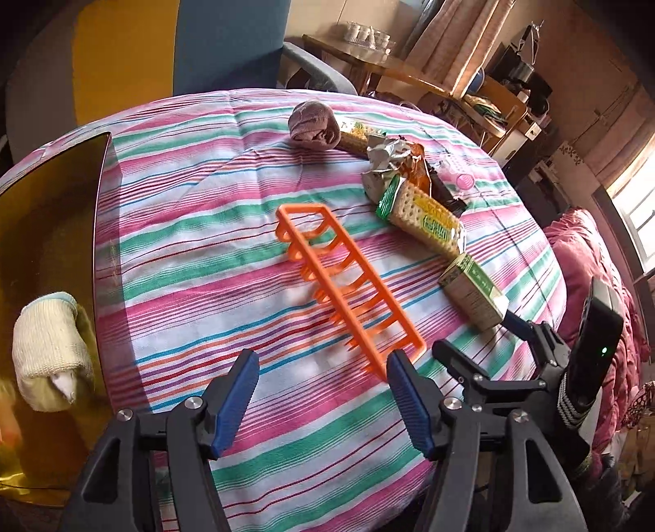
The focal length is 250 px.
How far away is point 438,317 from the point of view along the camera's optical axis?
0.199m

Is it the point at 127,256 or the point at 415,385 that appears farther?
the point at 127,256

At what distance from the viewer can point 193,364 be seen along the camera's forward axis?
133mm

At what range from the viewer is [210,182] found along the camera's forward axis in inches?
7.92

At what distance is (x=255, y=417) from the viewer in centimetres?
13.0

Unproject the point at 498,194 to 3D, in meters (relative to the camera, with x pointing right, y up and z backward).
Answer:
(0.343, 0.177, -0.378)

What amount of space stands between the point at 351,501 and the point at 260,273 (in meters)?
0.170

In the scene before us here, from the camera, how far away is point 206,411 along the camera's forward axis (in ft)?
0.234

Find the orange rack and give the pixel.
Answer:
(346,295)

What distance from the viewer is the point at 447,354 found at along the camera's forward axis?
163mm

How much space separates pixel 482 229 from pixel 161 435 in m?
0.383

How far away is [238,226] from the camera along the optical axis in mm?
189

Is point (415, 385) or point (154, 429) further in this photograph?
point (415, 385)

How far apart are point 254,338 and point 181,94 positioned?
2.903 feet

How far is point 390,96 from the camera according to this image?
84.3 cm

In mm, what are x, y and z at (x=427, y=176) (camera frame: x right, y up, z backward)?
(115, 120, -240)

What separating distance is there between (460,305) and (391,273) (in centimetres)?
7.7

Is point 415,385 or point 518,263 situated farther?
point 518,263
